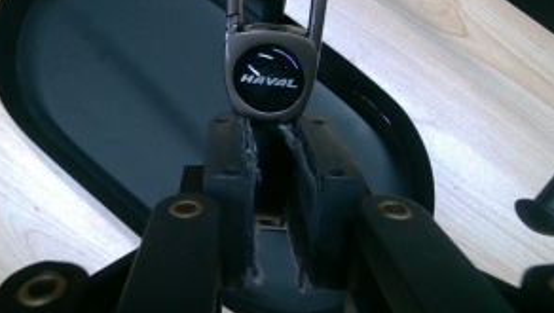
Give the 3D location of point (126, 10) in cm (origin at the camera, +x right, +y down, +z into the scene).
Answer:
(-10.2, -9.9, 26.4)

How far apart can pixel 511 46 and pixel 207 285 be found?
0.29 metres

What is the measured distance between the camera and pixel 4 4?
0.790 feet

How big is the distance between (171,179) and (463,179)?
0.609ft

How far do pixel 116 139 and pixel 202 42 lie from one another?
85mm

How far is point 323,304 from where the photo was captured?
0.855 feet

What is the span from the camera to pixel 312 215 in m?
0.08

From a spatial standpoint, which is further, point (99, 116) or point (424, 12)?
point (424, 12)

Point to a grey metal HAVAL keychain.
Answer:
(277,18)

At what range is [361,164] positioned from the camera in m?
0.27

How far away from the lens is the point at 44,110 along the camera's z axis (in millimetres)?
258

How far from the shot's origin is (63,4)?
26.2 centimetres

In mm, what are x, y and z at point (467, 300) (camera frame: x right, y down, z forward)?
(24, 18, 56)

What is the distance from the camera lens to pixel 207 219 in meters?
0.07

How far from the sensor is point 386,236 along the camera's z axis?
70 millimetres

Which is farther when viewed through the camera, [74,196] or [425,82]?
[425,82]

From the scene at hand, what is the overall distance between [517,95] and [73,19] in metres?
0.30

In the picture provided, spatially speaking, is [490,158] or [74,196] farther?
[490,158]
